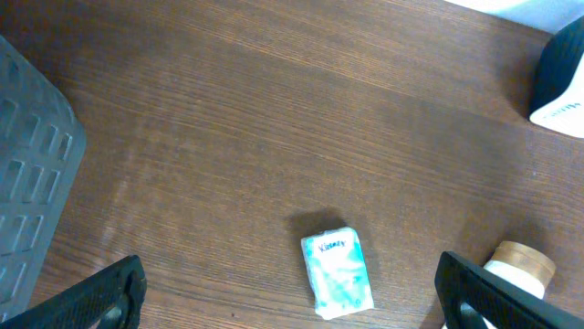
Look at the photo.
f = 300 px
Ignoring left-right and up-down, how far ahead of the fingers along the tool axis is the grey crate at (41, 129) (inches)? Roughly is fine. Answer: 5 in.
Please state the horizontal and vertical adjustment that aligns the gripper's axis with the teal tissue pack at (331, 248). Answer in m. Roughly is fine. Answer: 0.04 m right; 0.12 m down.
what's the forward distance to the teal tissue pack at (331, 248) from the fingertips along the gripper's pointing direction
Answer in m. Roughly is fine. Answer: 0.15 m.
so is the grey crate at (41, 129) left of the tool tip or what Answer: Yes.
